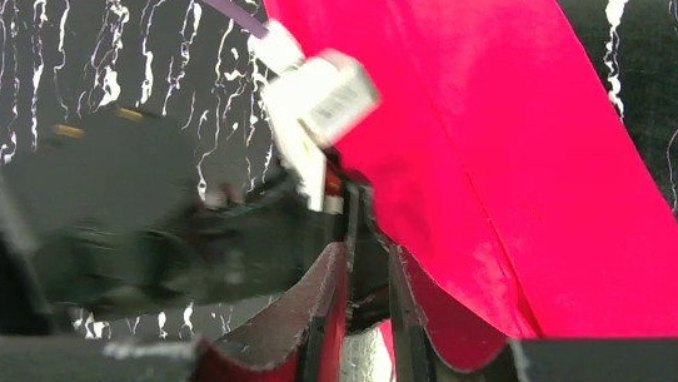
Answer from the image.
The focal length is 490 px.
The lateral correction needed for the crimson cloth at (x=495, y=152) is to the right.
